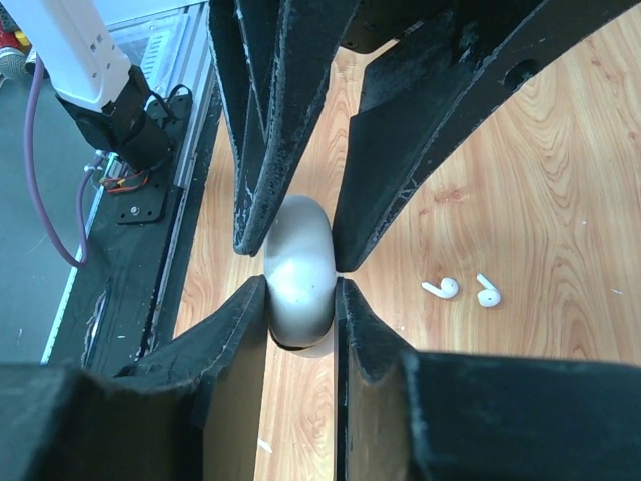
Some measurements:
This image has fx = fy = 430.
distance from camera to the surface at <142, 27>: 71.7 centimeters
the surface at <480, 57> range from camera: 10.4 centimeters
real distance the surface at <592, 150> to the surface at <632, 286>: 13.5 centimeters
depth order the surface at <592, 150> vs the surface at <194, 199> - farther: The surface at <194, 199>
